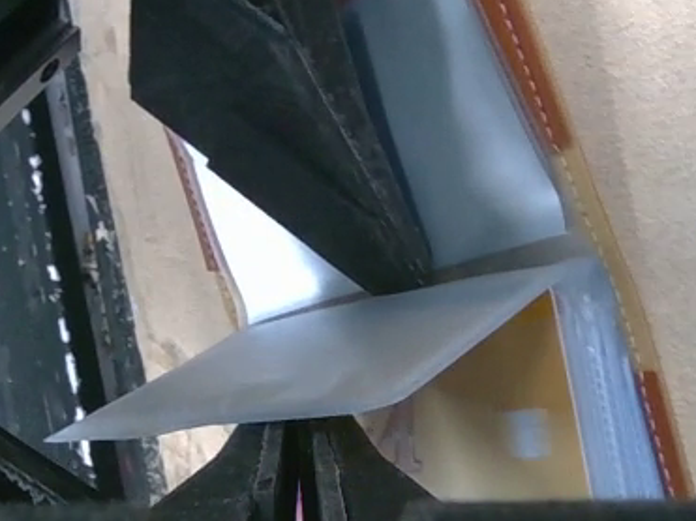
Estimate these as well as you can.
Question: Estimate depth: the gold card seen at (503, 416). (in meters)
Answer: 0.159

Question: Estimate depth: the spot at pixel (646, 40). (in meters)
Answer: 0.150

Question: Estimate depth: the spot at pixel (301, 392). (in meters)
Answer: 0.122

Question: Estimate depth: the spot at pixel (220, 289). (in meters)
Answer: 0.226

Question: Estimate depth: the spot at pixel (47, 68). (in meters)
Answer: 0.160

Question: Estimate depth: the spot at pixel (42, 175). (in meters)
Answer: 0.284

